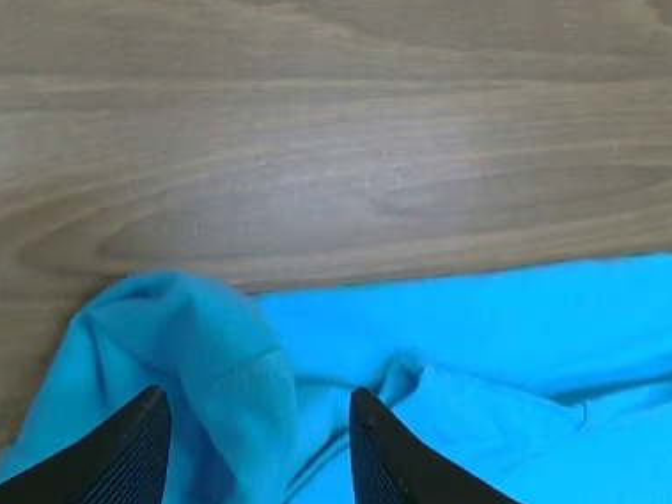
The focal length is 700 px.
Q: How far is it from the spot at pixel <195, 263> over to the spot at pixel <428, 181>, in cm? Round it. Return JSON.
A: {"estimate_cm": 9}
Q: Compared with the spot at pixel <598, 464>, is the spot at pixel <334, 41> closer to the camera? Return JSON.
A: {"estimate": true}
Q: What's the camera depth reading for the spot at pixel <417, 39>, in cm? Round it. Return JSON.
A: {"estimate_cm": 26}
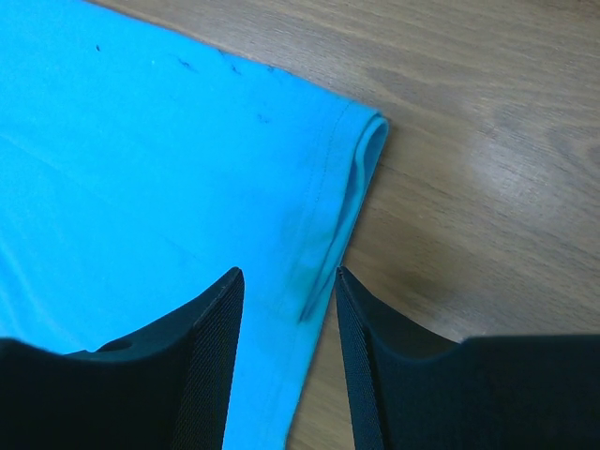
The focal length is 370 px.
Q: How far is it from the spot at pixel <228, 199> over to the spot at pixel <409, 36>, in cm? Round it. Return JSON.
A: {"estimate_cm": 12}
Q: Compared with the spot at pixel <142, 241>, is the spot at pixel <393, 250> closer to the camera? Return JSON.
A: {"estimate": true}
Q: What's the camera depth reading for the spot at pixel <254, 250>, in cm? Round it. Return JSON.
A: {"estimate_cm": 20}
